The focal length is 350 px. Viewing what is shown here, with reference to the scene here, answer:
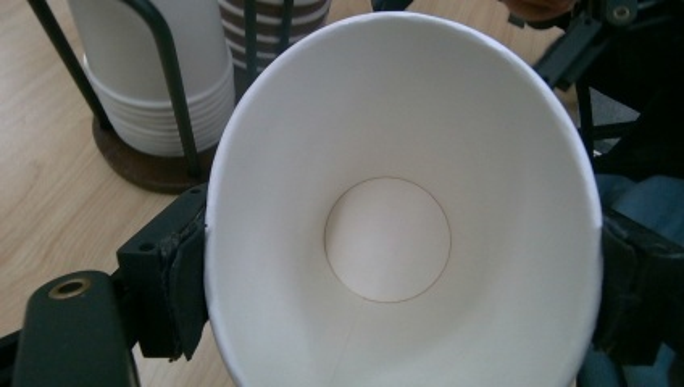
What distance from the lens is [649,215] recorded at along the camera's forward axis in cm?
26.7

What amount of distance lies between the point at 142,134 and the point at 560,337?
21.1 centimetres

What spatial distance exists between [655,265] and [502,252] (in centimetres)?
3.4

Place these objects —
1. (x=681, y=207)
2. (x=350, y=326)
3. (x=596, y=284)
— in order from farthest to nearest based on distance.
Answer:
(x=681, y=207), (x=350, y=326), (x=596, y=284)

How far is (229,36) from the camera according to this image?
0.243 m

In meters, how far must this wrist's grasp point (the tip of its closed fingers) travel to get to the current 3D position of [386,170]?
0.026

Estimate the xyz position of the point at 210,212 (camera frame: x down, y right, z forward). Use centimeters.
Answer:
(0.4, -2.9, 7.7)

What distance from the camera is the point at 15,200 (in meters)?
0.194

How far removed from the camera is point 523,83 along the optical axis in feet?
0.253

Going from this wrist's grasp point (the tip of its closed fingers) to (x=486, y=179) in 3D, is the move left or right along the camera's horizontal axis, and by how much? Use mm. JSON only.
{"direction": "right", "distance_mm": 30}

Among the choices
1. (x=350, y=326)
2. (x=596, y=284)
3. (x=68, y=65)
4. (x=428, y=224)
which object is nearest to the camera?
(x=596, y=284)

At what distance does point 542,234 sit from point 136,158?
0.215 m

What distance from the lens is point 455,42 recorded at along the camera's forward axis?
0.263 feet

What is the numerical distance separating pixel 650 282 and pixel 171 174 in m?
0.217

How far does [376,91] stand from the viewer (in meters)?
0.095

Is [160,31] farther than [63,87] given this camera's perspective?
No

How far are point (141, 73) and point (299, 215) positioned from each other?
0.372ft

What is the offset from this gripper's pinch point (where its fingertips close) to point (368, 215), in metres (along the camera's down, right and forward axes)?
(0.007, 0.001, 0.032)

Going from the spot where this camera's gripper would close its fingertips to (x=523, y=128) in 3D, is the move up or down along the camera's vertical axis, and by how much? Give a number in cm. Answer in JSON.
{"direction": "up", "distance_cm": 1.7}

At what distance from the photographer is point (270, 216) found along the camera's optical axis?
97 mm

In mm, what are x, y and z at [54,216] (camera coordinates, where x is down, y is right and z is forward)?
(13, -161, 194)

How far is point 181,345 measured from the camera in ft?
0.223

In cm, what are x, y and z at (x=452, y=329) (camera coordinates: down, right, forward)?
(3.8, 3.1, 9.8)

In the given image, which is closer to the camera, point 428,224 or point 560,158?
point 560,158

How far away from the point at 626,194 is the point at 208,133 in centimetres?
31.4

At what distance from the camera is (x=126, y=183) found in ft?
0.698

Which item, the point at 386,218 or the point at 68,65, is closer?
the point at 386,218
